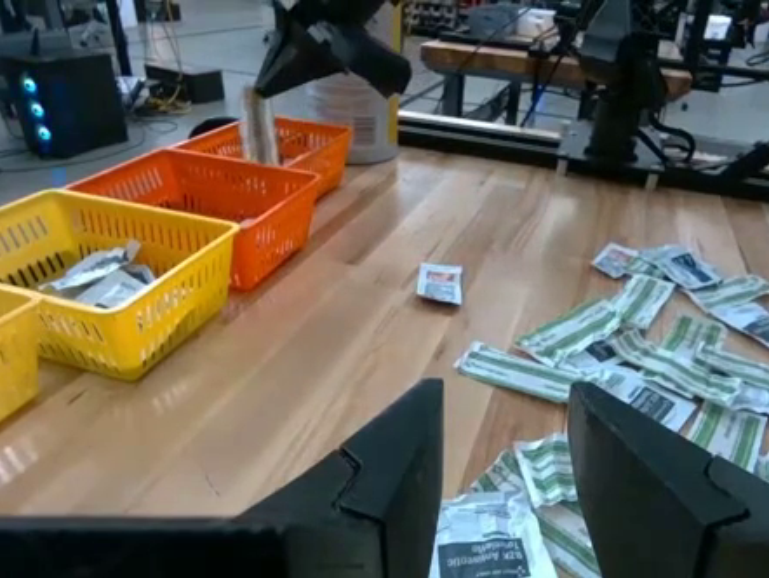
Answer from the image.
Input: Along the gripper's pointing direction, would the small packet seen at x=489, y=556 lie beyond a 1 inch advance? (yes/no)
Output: Yes
